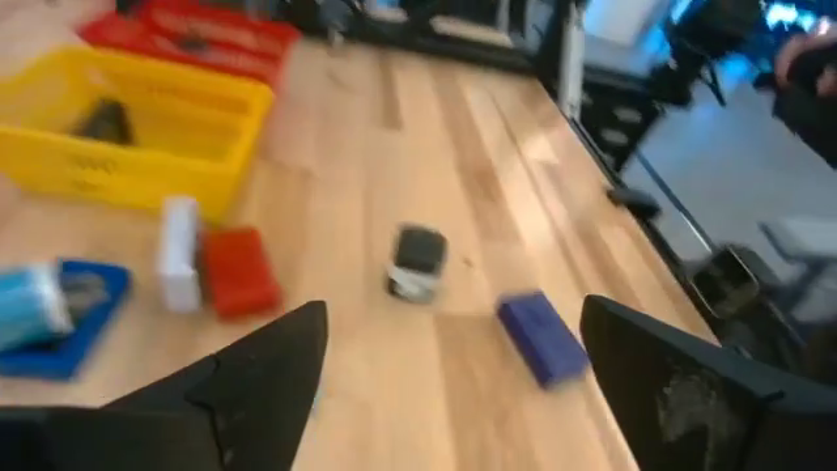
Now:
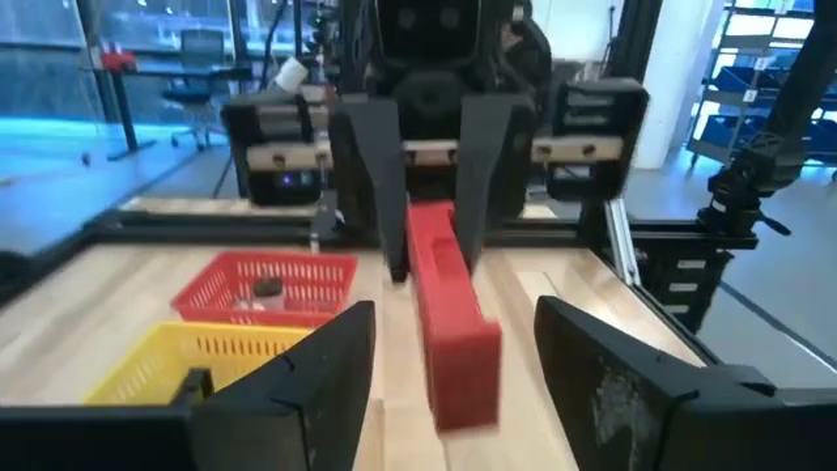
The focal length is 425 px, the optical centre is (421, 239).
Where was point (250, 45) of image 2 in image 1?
out of view
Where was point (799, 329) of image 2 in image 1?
[696, 214]
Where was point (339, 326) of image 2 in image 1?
on the gripper
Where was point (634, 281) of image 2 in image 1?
[574, 116]
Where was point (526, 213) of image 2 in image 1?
[485, 38]
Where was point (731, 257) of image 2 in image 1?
[666, 116]
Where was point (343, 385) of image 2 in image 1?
on the gripper
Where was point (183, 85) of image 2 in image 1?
out of view
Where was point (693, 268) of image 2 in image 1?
[629, 122]
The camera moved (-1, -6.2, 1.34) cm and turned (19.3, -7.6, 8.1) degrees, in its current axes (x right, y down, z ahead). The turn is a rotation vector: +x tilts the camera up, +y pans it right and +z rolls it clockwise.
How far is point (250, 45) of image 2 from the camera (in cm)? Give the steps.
In image 1: out of view, so can't triangulate
Depth by eye ≈ 405.9 cm
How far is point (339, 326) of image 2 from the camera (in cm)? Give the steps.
In image 1: it moves with the camera, so can't triangulate
Depth by eye ≈ 8.6 cm
